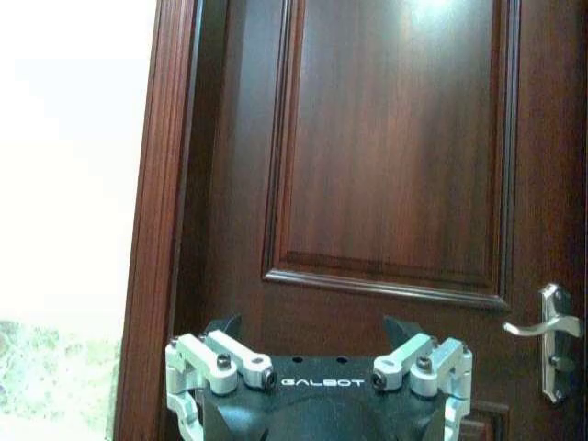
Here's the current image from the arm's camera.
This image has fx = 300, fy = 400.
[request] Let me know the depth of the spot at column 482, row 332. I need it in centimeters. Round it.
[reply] 52
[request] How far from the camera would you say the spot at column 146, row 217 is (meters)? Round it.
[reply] 0.48
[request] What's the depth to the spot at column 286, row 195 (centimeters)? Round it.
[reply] 58
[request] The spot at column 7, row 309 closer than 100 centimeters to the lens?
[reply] yes
